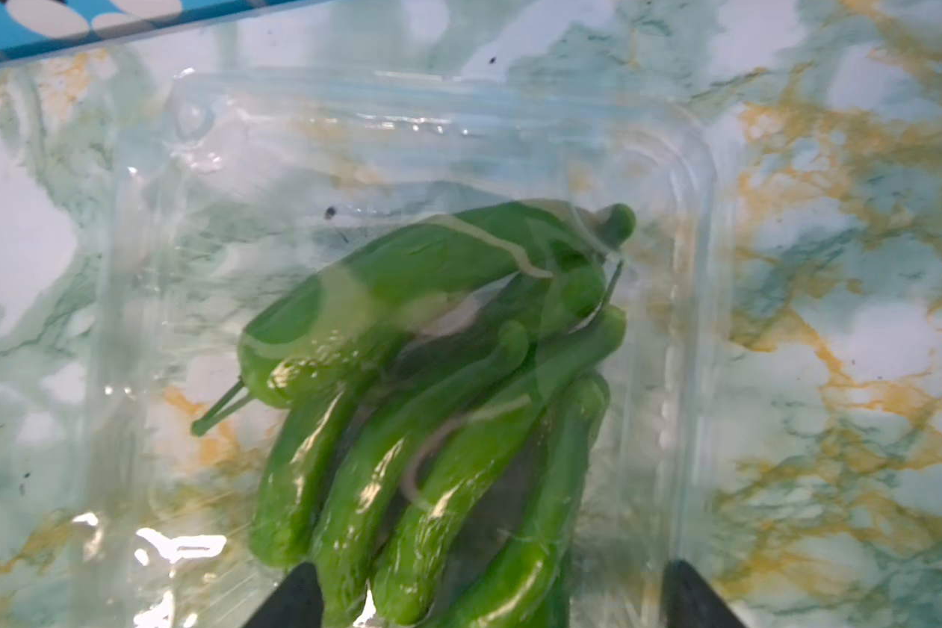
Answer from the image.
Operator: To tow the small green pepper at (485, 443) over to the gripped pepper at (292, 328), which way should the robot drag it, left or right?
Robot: left
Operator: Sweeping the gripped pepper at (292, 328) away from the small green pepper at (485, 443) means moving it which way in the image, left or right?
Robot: left
